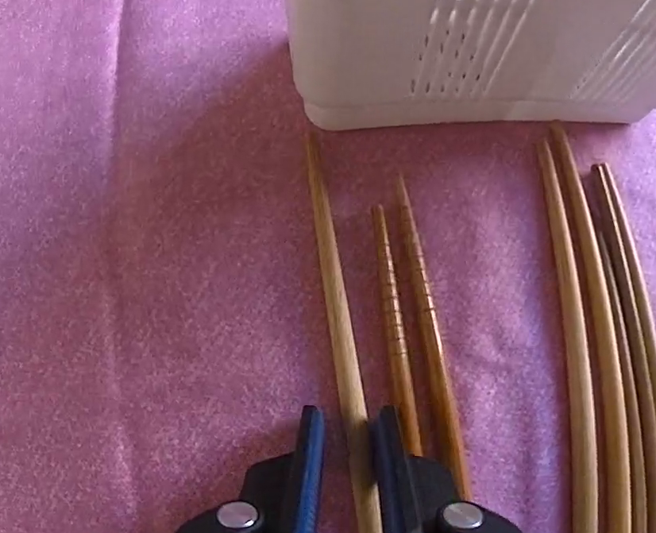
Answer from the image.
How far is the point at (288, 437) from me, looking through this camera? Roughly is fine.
0.12 m
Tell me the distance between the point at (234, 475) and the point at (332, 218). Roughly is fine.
0.08 m
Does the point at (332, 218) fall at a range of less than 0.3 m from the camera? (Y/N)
Y
